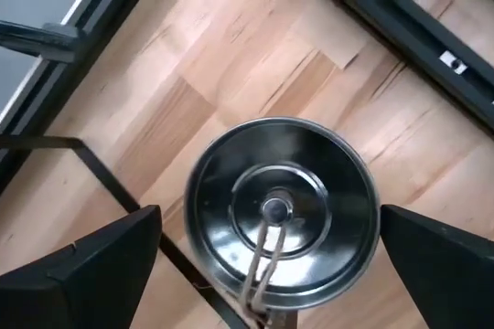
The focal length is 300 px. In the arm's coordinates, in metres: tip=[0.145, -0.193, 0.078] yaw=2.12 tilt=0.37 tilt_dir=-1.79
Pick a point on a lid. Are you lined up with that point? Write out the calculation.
Lid: pixel (280, 173)
Where the gripper would land: (278, 212)
Gap right in the picture ≈ -0.001 m
Gap up in the picture ≈ 0.014 m
Picture right, in the arm's axes = (cos(yaw), sin(yaw)) = (cos(2.12), sin(2.12)) = (-0.522, 0.853)
Picture up, in the arm's axes = (-sin(yaw), cos(yaw)) = (-0.853, -0.522)
Move = gap right · picture right + gap up · picture up = -0.001 · (-0.522, 0.853) + 0.014 · (-0.853, -0.522) = (-0.011, -0.008) m
New position = tip + move = (0.145, -0.193) + (-0.011, -0.008) = (0.134, -0.201) m
Distance to move = √((-0.011)² + (-0.008)²) = 0.014 m
Lined up (within 0.02 m)? 0.014 < 0.02, so yes
